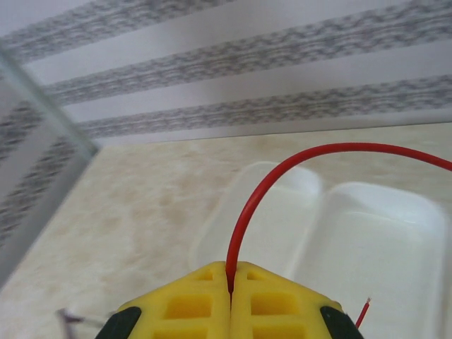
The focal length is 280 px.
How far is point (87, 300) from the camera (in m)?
0.543
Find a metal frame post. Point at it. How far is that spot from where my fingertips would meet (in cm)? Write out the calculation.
Where the fingertips would meet: at (228, 277), depth ~ 9.3 cm
Metal frame post: at (42, 106), depth ~ 77.5 cm
Ahead = object depth - fingertip depth = 77.5 - 9.3 = 68.2 cm
Right of the fingertips ~ -51.8 cm
Down from the fingertips ~ -22.2 cm
Distance = sqrt(ahead**2 + right**2 + down**2) = sqrt(68.2**2 + (-51.8)**2 + (-22.2)**2) = 88.5 cm
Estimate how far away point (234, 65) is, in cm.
55.8
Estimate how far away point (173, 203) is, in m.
0.634
